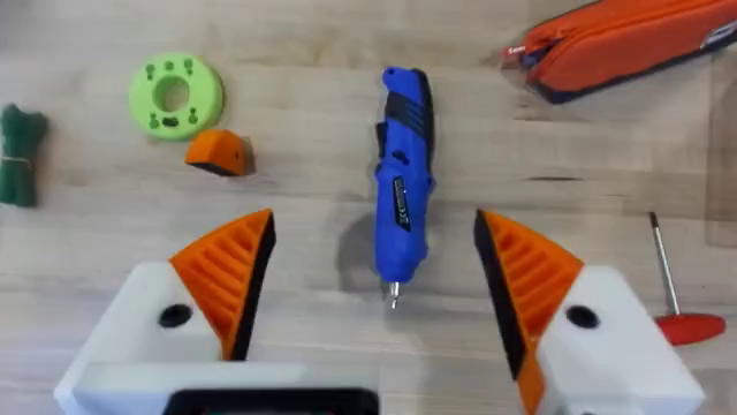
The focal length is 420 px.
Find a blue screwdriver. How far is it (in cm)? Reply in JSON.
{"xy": [405, 130], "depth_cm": 38.7}
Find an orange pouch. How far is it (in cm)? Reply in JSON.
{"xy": [615, 39], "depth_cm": 33.7}
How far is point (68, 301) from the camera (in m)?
0.422
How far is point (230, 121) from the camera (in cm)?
43.0
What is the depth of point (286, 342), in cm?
41.4
